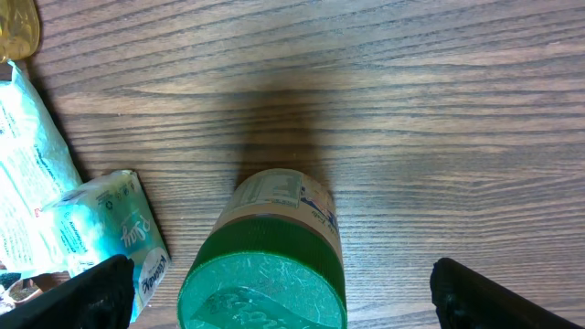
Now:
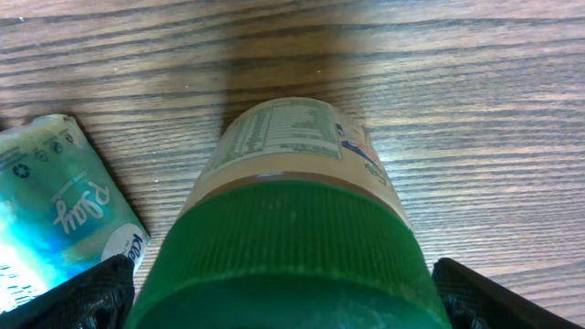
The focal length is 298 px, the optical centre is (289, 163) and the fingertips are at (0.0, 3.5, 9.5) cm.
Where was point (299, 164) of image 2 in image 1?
[272, 210]
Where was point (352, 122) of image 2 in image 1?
[315, 186]
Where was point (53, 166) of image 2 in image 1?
[123, 203]
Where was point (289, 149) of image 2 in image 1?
[269, 201]
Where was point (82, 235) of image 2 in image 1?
[133, 250]
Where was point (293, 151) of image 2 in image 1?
[271, 202]
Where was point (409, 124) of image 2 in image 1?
[355, 190]
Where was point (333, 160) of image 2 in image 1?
[292, 208]
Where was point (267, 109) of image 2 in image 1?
[263, 176]
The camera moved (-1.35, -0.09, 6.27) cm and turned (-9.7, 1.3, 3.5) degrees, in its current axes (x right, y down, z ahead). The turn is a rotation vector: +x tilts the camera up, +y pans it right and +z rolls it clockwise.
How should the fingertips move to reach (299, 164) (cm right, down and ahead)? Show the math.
Match in image 1: (272, 210)
Lens distortion: small
Corrected for the turn = (272, 210) rotated by (9.7, -1.3, -3.5) degrees = (267, 160)
Parallax in x = 267 − 299 = -32 px
Pixels from centre = 267 − 289 = -22 px
Depth = (focal length × move right − pixels from centre × move ahead) / parallax = (298 × (-1.35) − (-22) × 6.27) / (-32) = (-402.3 − (-137.94)) / (-32) = -264.36 / (-32) = 8.3 cm
Right of the camera = (x − centre x) × depth / focal length = (299 − 289) × 8.3 / 298 = 0.3 cm
Down from the camera = (y − centre y) × depth / focal length = (164 − 163) × 8.3 / 298 = 0.0 cm
From the fingertips = (right, down, depth) − fingertips = (0.3, 0.0, 8.3) − (0.0, 3.5, 9.5) = (0.3, -3.5, -1.2) cm
If I closed now, would that point be between the fingertips? no
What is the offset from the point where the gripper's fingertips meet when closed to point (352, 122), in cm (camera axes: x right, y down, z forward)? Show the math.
Match in image 1: (315, 186)
Lens distortion: small
Corrected for the turn = (315, 186) rotated by (9.7, -1.3, -3.5) degrees = (308, 134)
Parallax in x = 308 − 352 = -44 px
Pixels from centre = 308 − 289 = 19 px
Depth = (focal length × move right − pixels from centre × move ahead) / parallax = (298 × (-1.35) − 19 × 6.27) / (-44) = (-402.3 − 119.13) / (-44) = -521.43 / (-44) = 11.9 cm
Right of the camera = (x − centre x) × depth / focal length = (352 − 289) × 11.9 / 298 = 2.5 cm
Down from the camera = (y − centre y) × depth / focal length = (122 − 163) × 11.9 / 298 = -1.6 cm
From the fingertips = (right, down, depth) − fingertips = (2.5, -1.6, 11.9) − (0.0, 3.5, 9.5) = (2.5, -5.1, 2.4) cm
If I closed now, would that point be between the fingertips? no
